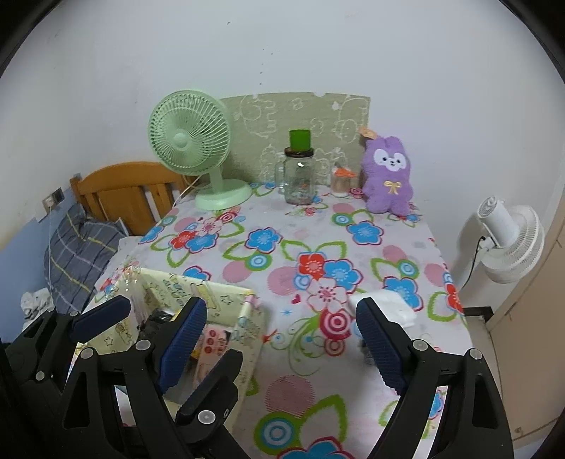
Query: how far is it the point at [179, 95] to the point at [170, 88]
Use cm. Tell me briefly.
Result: 30.0 centimetres
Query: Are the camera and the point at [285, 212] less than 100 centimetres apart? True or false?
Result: True
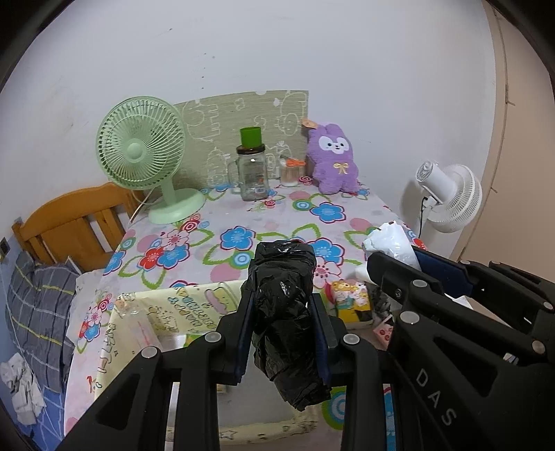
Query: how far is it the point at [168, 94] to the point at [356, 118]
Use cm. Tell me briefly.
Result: 58.9 centimetres
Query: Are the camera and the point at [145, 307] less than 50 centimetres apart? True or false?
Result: True
